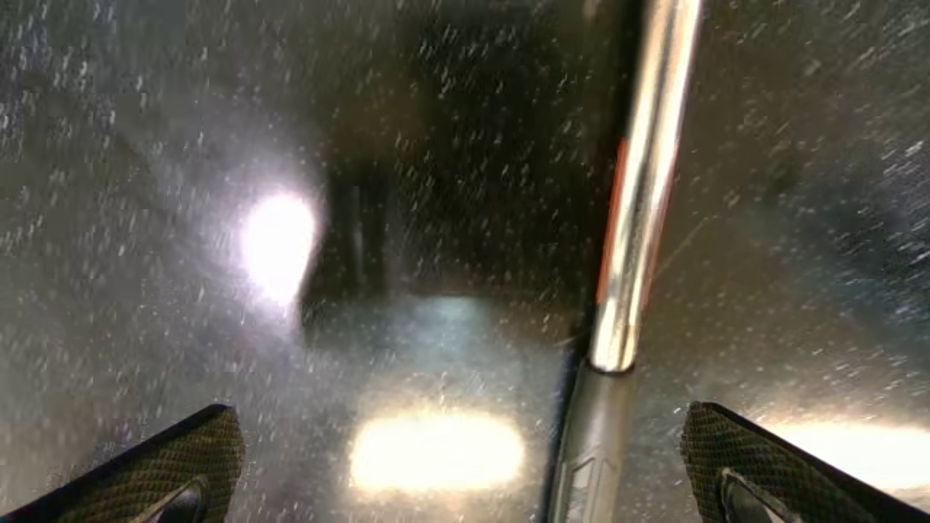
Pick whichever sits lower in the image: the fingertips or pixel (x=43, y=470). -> pixel (x=43, y=470)
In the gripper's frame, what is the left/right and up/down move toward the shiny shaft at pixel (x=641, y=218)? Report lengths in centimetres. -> right by 3.6 centimetres; up by 3.6 centimetres
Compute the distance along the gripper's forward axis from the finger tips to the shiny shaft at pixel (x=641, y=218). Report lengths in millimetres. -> 19 millimetres
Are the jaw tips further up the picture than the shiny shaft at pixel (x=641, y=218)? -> no
